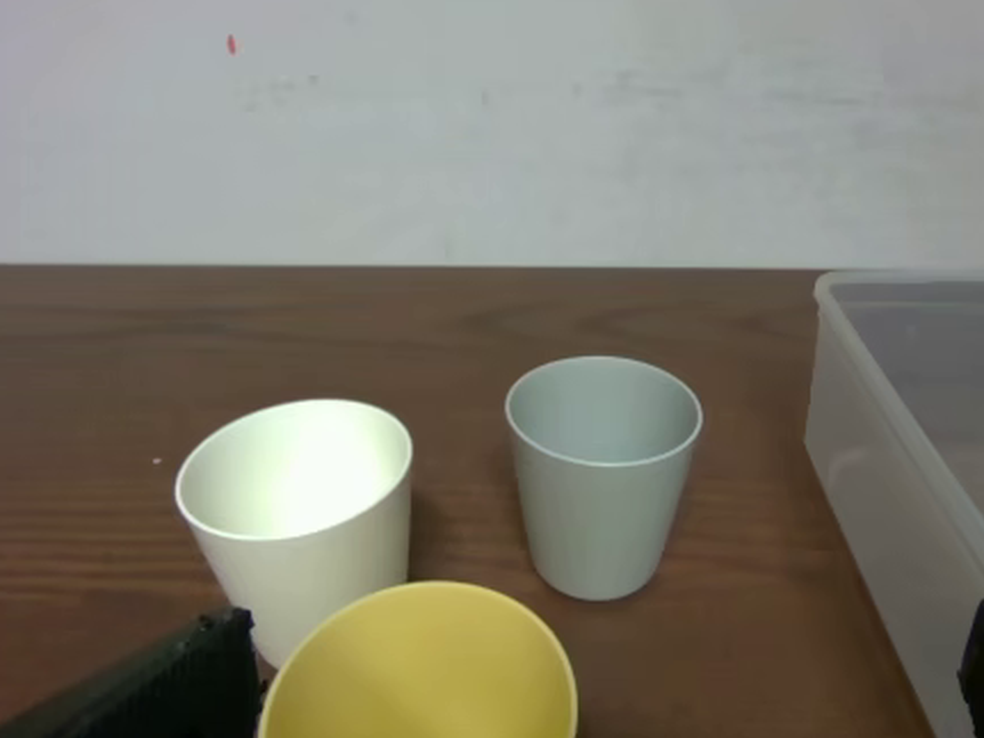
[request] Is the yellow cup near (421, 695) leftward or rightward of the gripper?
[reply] left
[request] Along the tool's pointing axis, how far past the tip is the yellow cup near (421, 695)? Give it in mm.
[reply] approximately 89 mm
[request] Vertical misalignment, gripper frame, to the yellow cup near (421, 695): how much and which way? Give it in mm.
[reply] 114 mm down
